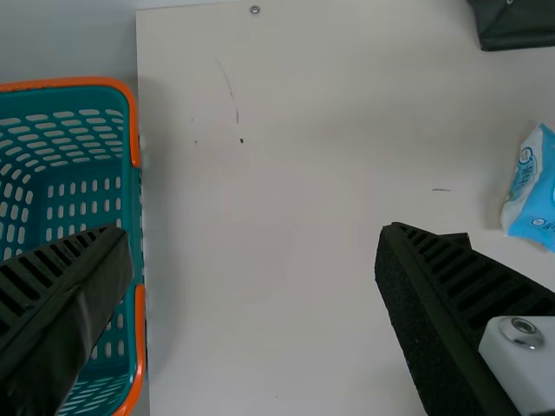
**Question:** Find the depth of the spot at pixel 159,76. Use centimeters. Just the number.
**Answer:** 45.6

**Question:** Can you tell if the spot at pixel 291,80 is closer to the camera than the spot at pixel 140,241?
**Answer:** No.

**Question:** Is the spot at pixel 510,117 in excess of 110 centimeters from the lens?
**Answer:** No.

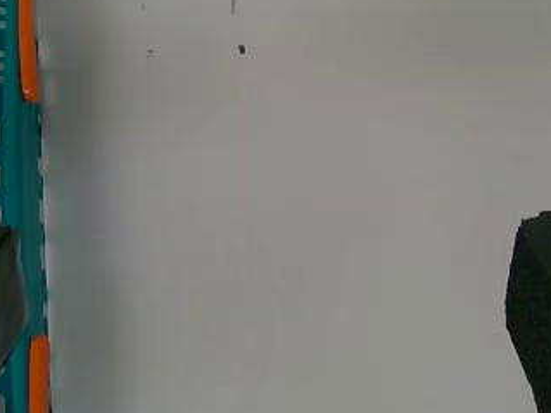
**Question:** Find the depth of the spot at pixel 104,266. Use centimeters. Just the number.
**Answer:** 40.3

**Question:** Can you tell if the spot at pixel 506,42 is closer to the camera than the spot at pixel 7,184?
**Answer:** No.

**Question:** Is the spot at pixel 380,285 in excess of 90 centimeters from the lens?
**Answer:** No.

